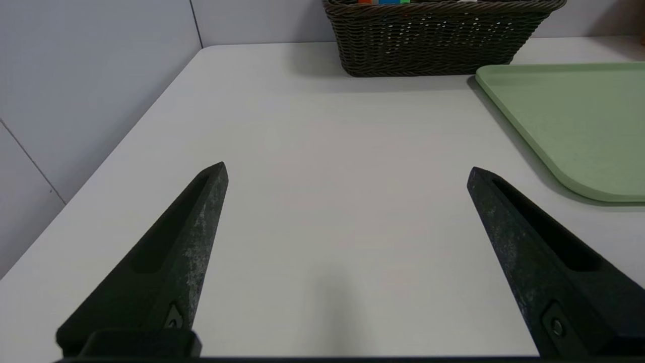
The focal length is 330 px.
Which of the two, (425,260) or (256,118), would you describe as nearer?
(425,260)

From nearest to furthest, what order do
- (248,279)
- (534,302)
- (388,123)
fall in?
(534,302) → (248,279) → (388,123)

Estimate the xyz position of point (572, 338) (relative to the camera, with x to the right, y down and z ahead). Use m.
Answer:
(0.056, 0.034, 0.071)

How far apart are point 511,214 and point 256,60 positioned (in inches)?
19.83

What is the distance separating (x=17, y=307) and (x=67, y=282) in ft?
0.090

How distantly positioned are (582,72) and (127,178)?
57.6cm

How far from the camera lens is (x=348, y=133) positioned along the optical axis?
0.347m

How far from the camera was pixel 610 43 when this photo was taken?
534 mm

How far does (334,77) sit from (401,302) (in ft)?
1.129

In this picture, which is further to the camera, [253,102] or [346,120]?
[253,102]

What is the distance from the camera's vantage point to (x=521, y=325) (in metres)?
0.186

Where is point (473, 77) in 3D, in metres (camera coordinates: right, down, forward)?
(0.210, -0.147, 0.447)

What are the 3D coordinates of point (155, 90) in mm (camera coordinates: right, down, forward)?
(-230, -128, 446)

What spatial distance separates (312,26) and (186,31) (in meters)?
0.212

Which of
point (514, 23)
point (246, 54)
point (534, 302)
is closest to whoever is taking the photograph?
point (534, 302)

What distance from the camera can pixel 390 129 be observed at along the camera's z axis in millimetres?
351

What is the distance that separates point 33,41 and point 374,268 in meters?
0.329

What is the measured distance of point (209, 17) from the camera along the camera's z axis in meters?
0.558

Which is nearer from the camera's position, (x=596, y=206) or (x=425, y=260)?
(x=425, y=260)

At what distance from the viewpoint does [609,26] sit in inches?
21.95

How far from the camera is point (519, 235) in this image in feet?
0.300

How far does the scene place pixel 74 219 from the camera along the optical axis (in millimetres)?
266
